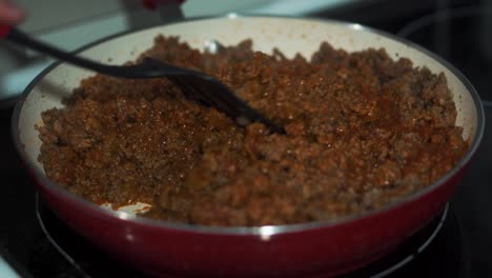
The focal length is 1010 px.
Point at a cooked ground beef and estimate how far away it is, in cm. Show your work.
Location: (252, 165)
Opposite edges: (41, 146), (460, 131)
Size in pixels = √((460 - 41)² + (146 - 131)²) = 419 px
Real size ≈ 24.5 cm
Distance = focal length × real size / size in pixels = 1010 × 24.5 / 419 = 59.1 cm
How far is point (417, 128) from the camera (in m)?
0.602
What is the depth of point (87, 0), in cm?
75.2
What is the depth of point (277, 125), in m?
0.579
